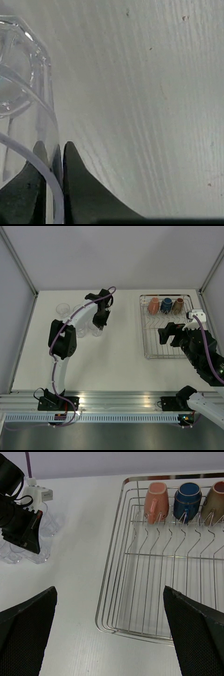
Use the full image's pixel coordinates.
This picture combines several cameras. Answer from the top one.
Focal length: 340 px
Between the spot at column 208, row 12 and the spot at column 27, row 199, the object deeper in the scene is the spot at column 208, row 12.
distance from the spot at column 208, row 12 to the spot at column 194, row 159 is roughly 11 centimetres
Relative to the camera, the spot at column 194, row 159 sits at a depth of 25 centimetres.
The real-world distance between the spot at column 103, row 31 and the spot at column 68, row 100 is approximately 5 centimetres.
